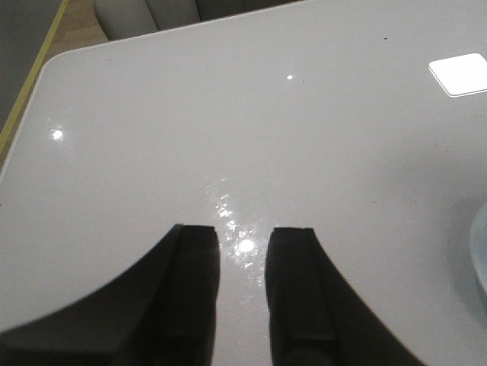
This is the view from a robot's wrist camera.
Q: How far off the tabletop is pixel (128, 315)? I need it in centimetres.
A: roughly 29.9 cm
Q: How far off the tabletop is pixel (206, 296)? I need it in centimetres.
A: roughly 28.1 cm
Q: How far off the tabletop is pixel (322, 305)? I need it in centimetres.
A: roughly 28.5 cm
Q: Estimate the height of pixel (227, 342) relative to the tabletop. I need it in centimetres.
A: roughly 0.0 cm
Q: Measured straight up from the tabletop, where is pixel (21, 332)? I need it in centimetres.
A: roughly 30.7 cm
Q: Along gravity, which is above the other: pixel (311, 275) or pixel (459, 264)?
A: pixel (311, 275)
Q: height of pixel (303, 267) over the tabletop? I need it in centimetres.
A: roughly 27.7 cm
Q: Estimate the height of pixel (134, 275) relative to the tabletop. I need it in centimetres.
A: roughly 28.8 cm
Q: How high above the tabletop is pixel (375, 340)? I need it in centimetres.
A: roughly 29.1 cm
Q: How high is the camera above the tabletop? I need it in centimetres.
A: roughly 36.6 cm
